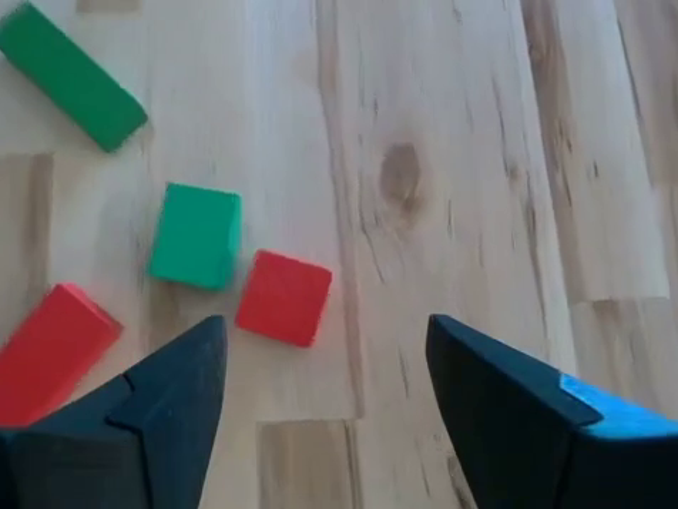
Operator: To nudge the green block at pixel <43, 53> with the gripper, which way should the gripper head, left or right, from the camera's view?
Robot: Left
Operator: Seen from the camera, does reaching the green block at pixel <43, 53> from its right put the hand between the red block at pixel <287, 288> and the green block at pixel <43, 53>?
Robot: Yes
